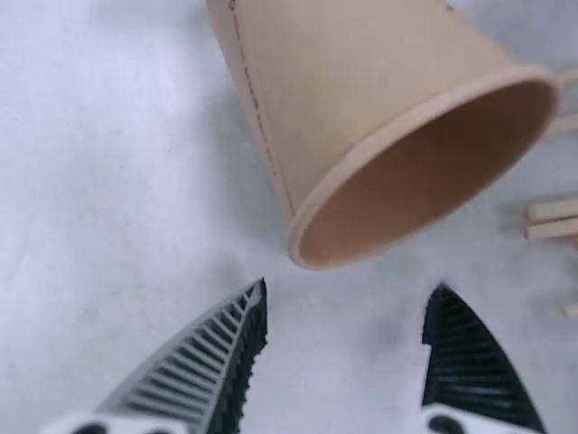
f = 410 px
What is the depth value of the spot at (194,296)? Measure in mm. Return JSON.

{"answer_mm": 159}

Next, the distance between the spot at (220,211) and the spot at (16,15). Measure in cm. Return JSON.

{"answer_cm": 12.5}

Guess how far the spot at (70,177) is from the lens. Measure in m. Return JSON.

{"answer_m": 0.168}

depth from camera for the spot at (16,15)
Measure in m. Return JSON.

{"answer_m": 0.177}

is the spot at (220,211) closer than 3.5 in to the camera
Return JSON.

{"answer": false}

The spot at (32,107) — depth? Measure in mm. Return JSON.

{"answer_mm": 172}

